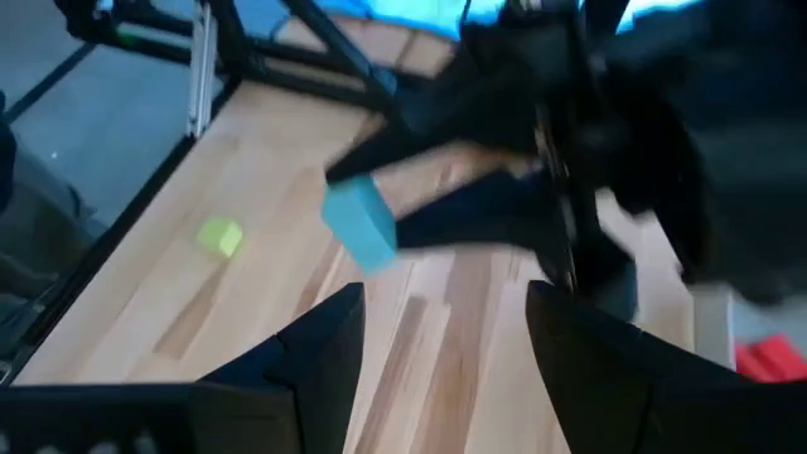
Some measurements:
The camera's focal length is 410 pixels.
Question: The teal block located at <357, 215> — how long is it? Round it.
Answer: 0.03 m.

Question: What is the depth value of the yellow-green block located at <220, 233>? Round it.
Answer: 0.42 m.

Question: Is the teal block located at <357, 215> small enough across to fit a 0.057 m opening? (yes/no)
Answer: Yes.

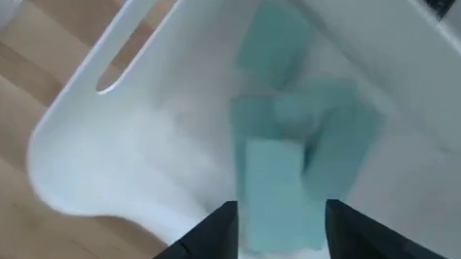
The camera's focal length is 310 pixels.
Question: What is the depth value of the white bin? Round it.
Answer: 0.19 m.

